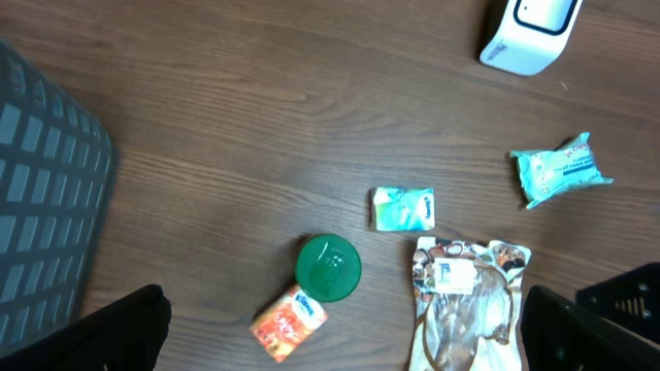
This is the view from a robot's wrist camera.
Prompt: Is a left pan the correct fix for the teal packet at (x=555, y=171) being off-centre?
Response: No.

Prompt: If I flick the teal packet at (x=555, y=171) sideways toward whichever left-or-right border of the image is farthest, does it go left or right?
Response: Left.

